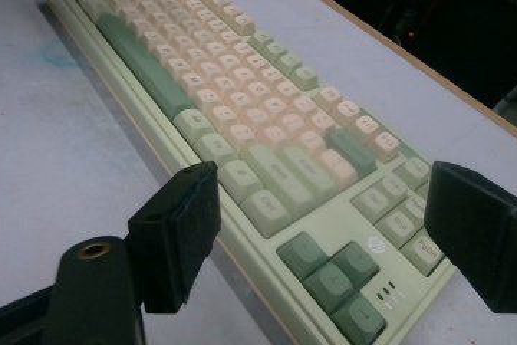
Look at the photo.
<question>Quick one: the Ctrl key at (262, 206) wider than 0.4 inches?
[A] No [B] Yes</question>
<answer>B</answer>
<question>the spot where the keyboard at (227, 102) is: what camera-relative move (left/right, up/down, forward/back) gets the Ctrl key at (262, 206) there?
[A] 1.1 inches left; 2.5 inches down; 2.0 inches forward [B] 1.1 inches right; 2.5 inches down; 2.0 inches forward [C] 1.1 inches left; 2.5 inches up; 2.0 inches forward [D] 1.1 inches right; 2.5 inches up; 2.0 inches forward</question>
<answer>C</answer>
